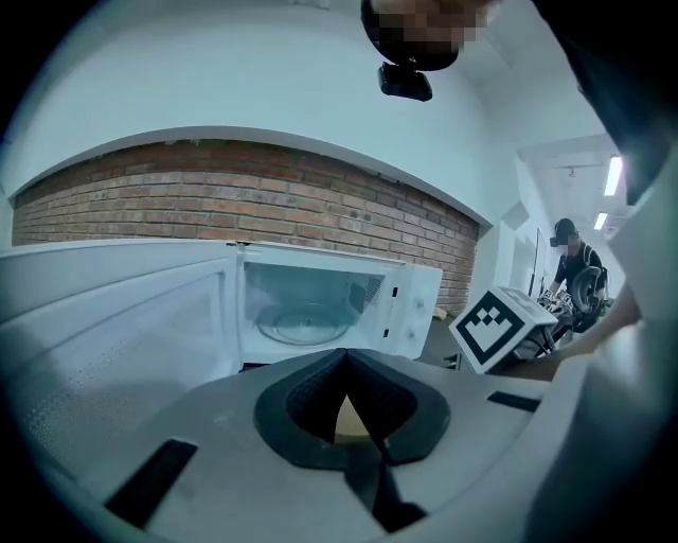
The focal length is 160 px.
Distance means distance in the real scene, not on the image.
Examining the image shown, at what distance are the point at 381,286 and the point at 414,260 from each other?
24.67 inches

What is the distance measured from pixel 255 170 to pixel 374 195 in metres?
0.543

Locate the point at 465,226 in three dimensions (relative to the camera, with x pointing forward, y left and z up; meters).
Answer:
(0.987, -0.918, 0.334)

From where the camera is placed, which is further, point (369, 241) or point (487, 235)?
point (487, 235)

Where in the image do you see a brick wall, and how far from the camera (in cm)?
(265, 202), 57.8 cm

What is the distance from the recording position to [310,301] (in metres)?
0.534

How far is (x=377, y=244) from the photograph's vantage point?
0.772 m

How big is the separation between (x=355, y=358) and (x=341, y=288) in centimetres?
46.4

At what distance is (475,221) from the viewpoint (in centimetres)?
102.7

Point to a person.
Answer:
(577, 269)

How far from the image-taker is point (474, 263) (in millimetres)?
1083

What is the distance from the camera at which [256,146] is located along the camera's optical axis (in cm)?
52.0

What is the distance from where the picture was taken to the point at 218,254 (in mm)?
168

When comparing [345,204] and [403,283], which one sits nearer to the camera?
[403,283]

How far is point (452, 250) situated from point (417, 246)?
0.349 metres

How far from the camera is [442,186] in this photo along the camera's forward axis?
2.288 ft

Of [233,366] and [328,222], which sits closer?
[233,366]

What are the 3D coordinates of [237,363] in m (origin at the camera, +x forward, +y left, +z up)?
(0.232, 0.185, -0.164)

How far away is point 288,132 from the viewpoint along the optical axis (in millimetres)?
444
